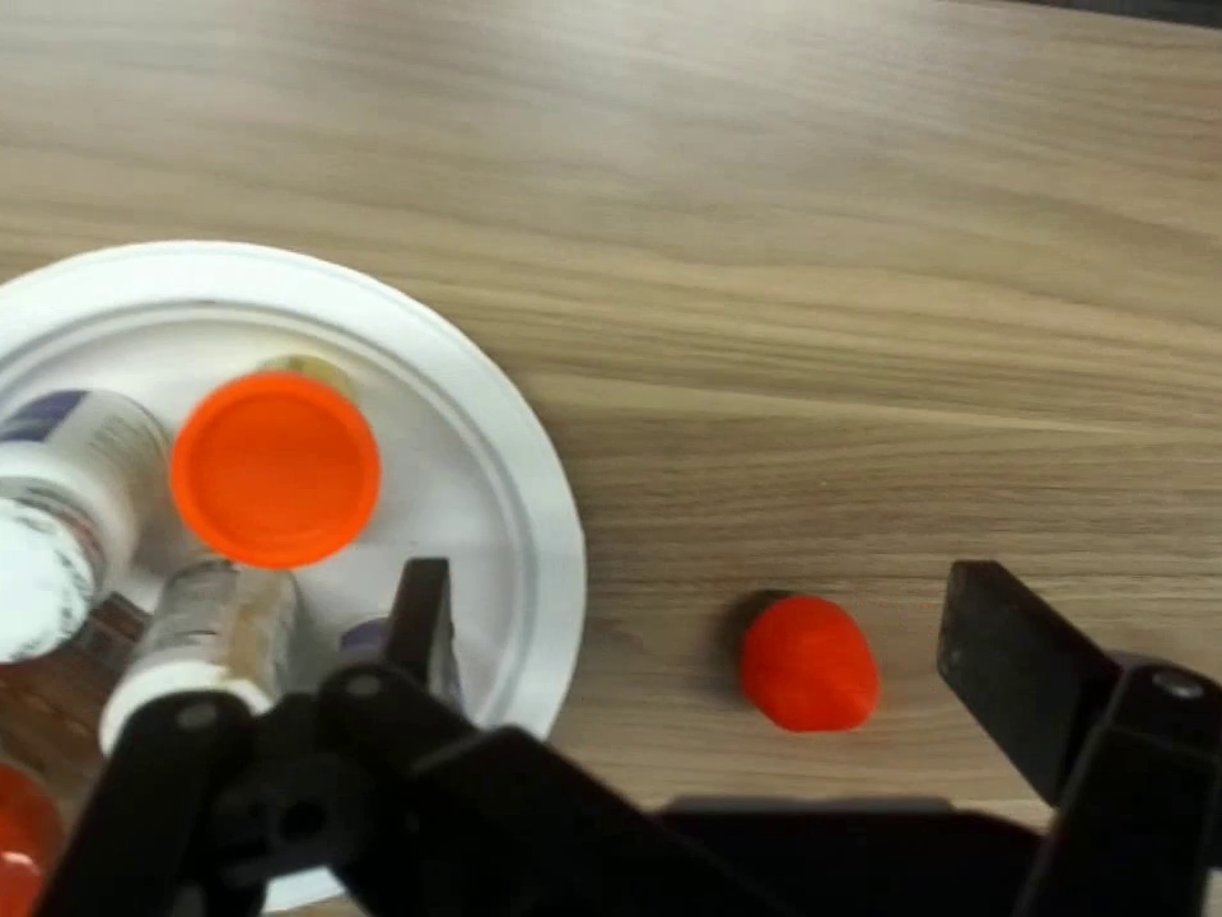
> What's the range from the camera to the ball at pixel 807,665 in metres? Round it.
0.29 metres
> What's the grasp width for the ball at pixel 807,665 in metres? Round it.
0.04 metres
